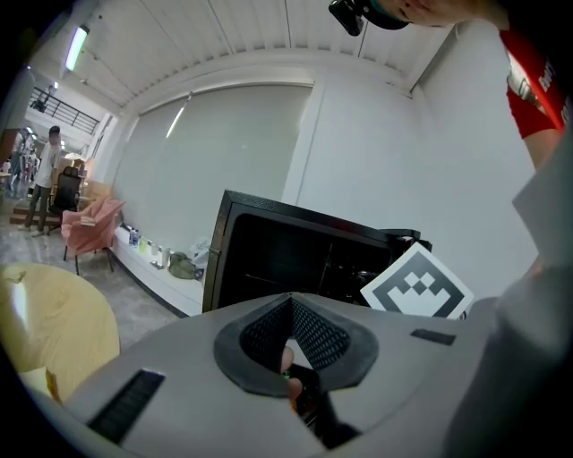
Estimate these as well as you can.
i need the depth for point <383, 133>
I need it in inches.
Estimated at 31 in.

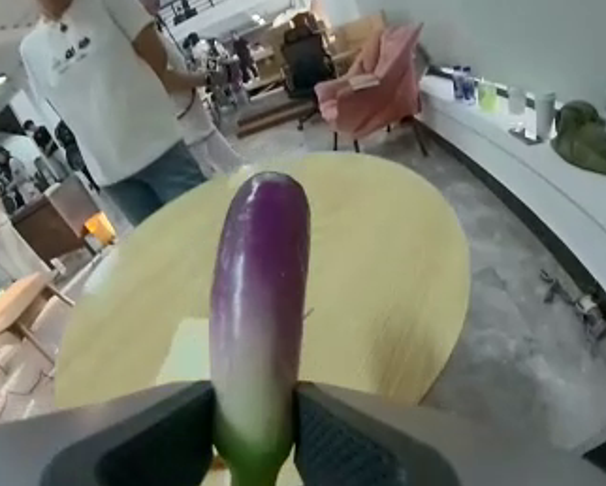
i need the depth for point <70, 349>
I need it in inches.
Estimated at 12 in.

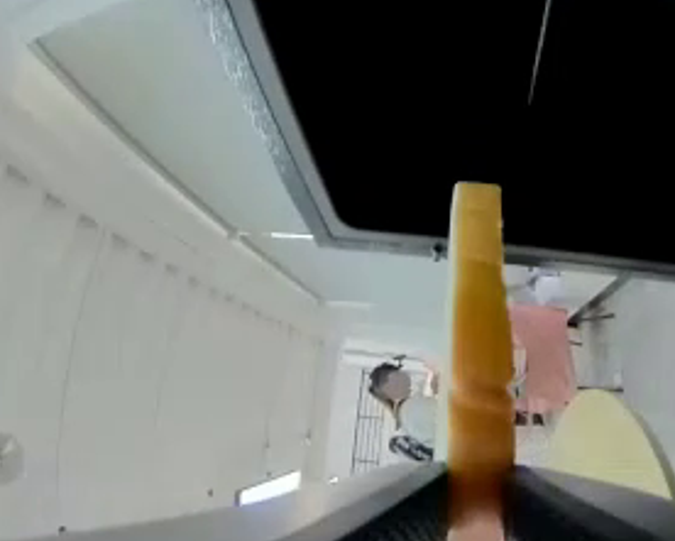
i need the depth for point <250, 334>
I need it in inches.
Estimated at 138 in.

